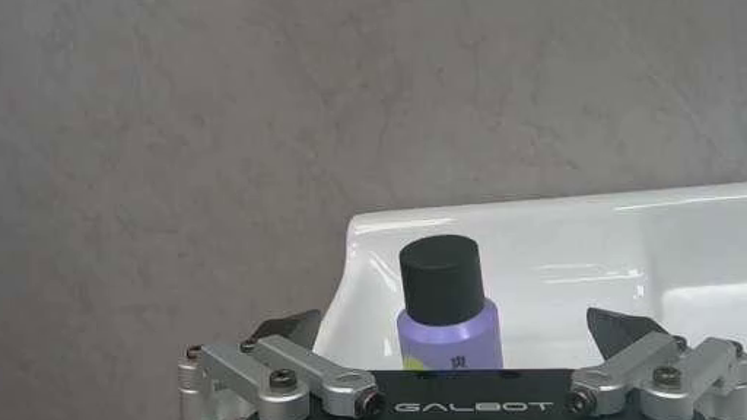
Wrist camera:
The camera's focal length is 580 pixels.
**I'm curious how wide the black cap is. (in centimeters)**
~3.2 cm

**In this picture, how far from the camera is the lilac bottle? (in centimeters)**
~23.3 cm

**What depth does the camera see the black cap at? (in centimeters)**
~22.8 cm

